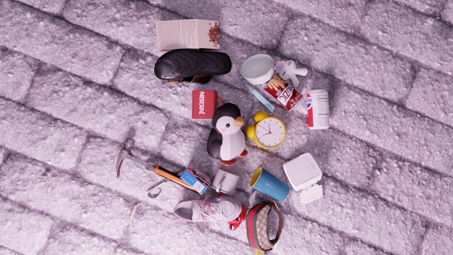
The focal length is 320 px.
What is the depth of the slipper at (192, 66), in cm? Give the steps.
Edges: (154, 64), (231, 68)
True size across the line of sight ≈ 26.0 cm
Apparent size = √((231 - 154)² + (68 - 64)²) = 77 px
Distance = focal length · true size / apparent size = 320 · 26.0 / 77 = 108.1 cm
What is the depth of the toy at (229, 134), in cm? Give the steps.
Edges: (222, 104), (228, 166)
True size across the line of sight ≈ 20.3 cm
Apparent size = √((228 - 222)² + (166 - 104)²) = 62 px
Distance = focal length · true size / apparent size = 320 · 20.3 / 62 = 104.8 cm
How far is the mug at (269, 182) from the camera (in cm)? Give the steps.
Edges: (253, 175), (286, 197)
True size across the line of sight ≈ 13.7 cm
Apparent size = √((286 - 253)² + (197 - 175)²) = 40 px
Distance = focal length · true size / apparent size = 320 · 13.7 / 40 = 109.6 cm
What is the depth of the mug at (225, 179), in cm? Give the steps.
Edges: (225, 169), (216, 192)
True size across the line of sight ≈ 8.2 cm
Apparent size = √((225 - 216)² + (192 - 169)²) = 25 px
Distance = focal length · true size / apparent size = 320 · 8.2 / 25 = 105.0 cm
